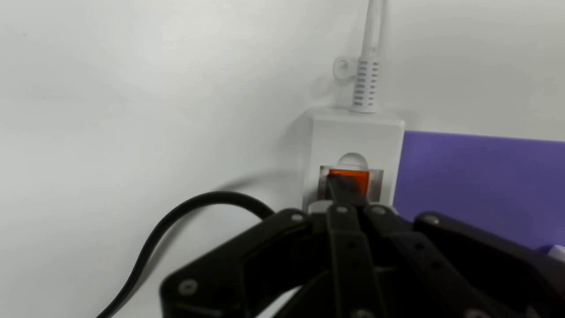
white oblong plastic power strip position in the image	<355, 137>
